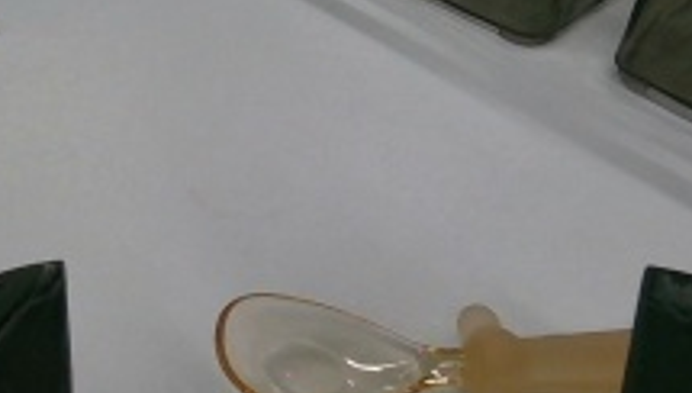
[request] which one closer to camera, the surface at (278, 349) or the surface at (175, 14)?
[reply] The surface at (278, 349) is closer.
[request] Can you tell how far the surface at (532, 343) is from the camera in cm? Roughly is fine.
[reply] 14 centimetres.
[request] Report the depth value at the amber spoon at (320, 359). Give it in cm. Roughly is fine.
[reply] Somewhere near 15 centimetres.
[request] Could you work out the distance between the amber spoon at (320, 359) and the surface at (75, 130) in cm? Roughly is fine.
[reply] Straight line: 10 centimetres.
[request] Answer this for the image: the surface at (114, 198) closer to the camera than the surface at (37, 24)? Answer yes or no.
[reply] yes
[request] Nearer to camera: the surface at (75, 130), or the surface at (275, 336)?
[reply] It looks like the surface at (275, 336) is nearer.
